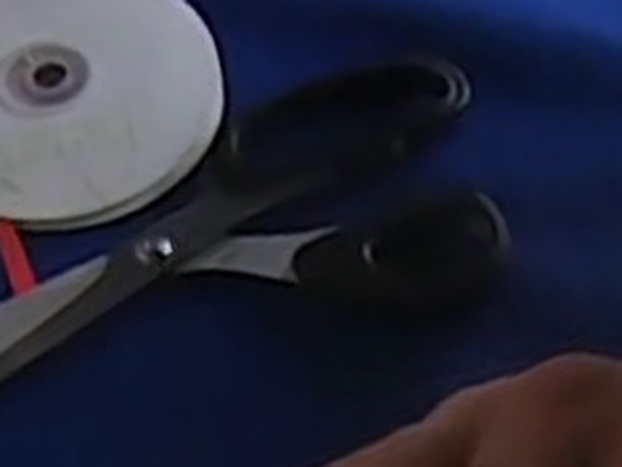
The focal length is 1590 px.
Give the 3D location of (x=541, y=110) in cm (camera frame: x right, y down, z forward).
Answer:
(7.3, -3.9, 50.8)

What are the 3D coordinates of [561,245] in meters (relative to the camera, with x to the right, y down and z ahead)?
(0.074, 0.004, 0.472)

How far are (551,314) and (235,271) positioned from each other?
0.094 m

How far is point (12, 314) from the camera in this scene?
0.462 metres

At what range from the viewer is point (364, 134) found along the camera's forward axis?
1.627 feet

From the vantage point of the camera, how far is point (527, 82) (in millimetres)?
516

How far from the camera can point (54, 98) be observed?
0.507 metres

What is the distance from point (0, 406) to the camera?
44.5 cm

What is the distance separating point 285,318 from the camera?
0.461 meters

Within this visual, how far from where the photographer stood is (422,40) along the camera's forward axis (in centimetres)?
52.1

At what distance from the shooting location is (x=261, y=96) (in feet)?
1.655

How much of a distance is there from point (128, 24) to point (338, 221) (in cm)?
10.3

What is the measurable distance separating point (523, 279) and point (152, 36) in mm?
148

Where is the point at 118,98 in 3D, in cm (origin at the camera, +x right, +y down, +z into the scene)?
(-6.1, -4.3, 50.4)

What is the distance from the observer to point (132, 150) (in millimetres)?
493

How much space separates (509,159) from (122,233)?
0.399 feet

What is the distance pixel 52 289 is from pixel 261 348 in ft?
0.214
